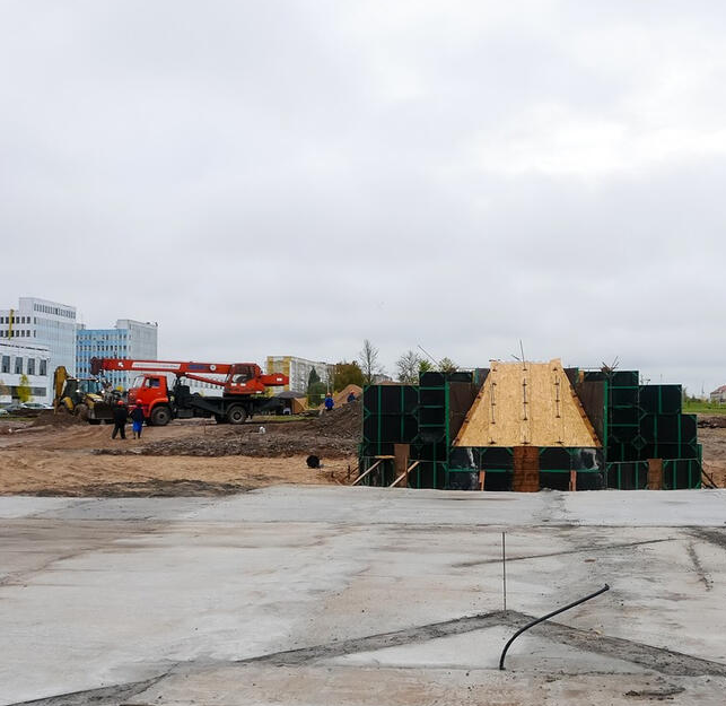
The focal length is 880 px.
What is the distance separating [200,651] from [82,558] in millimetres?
4062

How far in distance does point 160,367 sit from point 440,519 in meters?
30.9

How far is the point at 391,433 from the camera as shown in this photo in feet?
70.0

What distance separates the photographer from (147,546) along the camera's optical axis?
10096 millimetres

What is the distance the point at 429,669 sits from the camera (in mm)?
5122

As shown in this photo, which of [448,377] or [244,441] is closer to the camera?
[448,377]

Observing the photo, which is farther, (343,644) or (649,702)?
(343,644)

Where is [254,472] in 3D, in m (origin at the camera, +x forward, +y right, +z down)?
(21.86, -2.69, 2.99)

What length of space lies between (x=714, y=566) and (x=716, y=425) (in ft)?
139

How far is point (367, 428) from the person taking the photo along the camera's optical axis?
2141 cm

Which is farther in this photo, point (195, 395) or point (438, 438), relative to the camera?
point (195, 395)

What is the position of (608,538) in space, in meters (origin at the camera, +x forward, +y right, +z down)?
(10.46, 2.99, 2.26)

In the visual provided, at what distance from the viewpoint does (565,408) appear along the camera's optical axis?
2104 centimetres

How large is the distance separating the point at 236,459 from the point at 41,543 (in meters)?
16.1

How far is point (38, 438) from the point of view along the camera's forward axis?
115ft

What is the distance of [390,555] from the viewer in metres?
9.37

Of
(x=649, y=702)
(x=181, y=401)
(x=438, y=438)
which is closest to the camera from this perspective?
(x=649, y=702)

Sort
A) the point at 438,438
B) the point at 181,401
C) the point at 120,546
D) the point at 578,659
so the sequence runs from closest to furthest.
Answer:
the point at 578,659, the point at 120,546, the point at 438,438, the point at 181,401

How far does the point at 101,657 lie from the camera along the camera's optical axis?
18.3 feet

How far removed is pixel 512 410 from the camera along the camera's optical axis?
2106 cm

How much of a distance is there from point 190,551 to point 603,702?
240 inches

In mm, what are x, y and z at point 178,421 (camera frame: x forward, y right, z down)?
(44043, -9145, 3468)

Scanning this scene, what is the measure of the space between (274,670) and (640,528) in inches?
291
